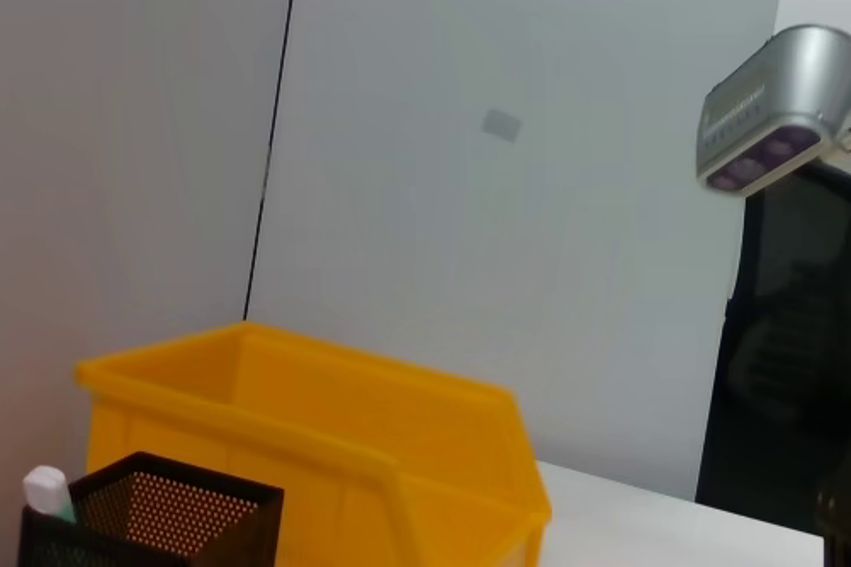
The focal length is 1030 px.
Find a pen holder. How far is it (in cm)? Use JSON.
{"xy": [148, 511], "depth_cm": 44.2}
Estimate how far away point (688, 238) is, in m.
0.823
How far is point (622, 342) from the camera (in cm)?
83.8
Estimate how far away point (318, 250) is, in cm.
88.0
